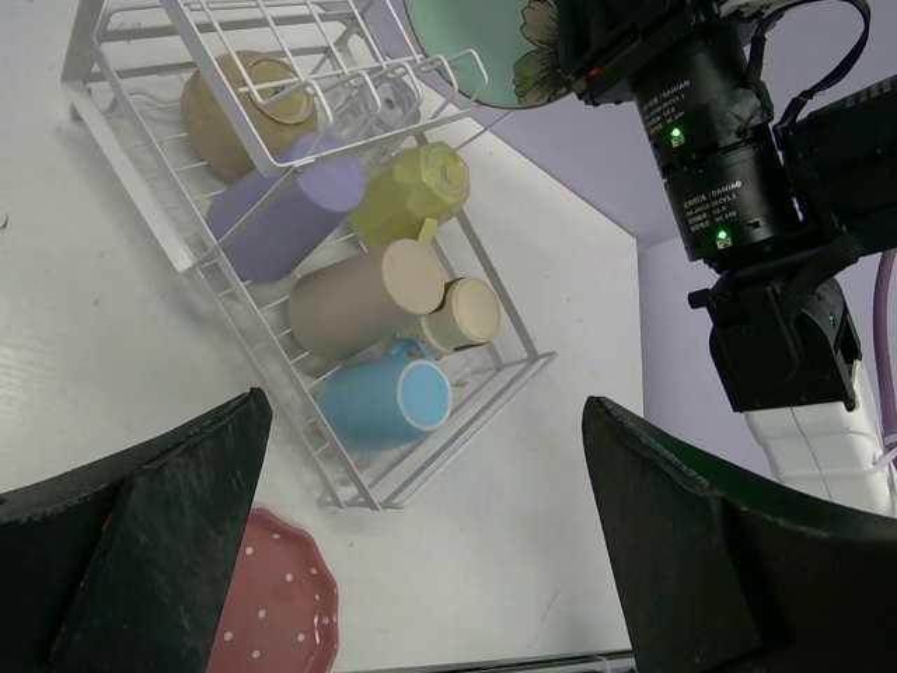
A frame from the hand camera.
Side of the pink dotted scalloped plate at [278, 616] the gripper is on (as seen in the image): right
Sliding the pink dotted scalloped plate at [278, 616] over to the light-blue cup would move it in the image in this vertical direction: up.
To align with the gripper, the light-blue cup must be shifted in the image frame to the right.
